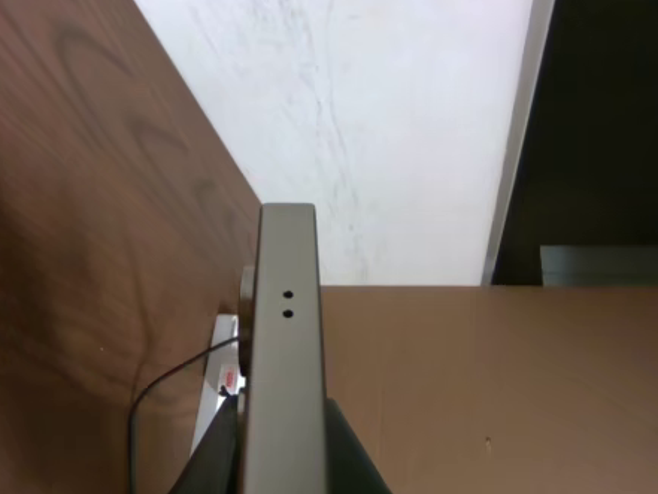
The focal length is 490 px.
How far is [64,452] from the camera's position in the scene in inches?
14.30

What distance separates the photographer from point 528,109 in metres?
0.573

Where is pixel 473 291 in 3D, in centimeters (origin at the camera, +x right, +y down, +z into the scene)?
(30.0, 9.4, 103.6)

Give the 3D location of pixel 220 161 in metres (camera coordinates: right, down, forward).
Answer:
(-0.146, -0.113, 0.639)

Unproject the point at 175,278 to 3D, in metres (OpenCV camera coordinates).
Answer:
(-0.171, 0.035, 0.526)

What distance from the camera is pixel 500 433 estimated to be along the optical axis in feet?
2.935

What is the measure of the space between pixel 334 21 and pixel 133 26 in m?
0.191

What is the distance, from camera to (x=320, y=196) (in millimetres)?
772

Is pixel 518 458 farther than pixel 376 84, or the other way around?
pixel 518 458

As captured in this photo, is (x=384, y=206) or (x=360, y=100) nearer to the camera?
(x=360, y=100)

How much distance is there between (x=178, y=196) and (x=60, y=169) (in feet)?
0.590

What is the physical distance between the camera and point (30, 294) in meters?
0.330

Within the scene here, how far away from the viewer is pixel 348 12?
0.448m

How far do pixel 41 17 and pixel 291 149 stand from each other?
361 millimetres

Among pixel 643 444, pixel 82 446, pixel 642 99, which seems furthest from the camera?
pixel 643 444

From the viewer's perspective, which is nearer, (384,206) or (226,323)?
(226,323)

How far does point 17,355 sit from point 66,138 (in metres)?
0.167

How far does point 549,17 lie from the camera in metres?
0.459

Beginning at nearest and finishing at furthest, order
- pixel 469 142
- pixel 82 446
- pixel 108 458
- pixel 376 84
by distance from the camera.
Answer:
pixel 82 446 < pixel 108 458 < pixel 376 84 < pixel 469 142

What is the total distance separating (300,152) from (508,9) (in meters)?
0.309

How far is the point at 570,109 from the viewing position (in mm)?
690

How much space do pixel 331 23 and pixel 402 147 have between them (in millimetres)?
218

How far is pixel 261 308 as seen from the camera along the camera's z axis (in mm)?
92
